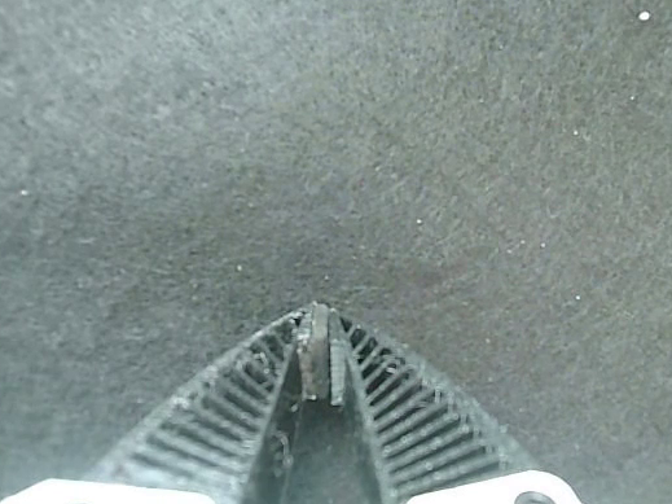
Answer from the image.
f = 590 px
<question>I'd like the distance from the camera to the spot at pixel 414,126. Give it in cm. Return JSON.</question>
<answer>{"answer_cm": 13.9}</answer>
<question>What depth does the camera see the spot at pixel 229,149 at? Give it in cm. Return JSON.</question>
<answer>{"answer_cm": 13.5}</answer>
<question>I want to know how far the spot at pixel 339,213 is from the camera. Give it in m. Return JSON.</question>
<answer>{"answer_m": 0.138}</answer>
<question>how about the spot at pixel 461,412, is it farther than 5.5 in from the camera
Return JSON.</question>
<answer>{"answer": false}</answer>
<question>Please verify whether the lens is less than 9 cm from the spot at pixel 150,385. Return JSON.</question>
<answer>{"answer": false}</answer>
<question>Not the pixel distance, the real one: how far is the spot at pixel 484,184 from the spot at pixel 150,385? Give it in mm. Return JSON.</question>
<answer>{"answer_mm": 91}</answer>
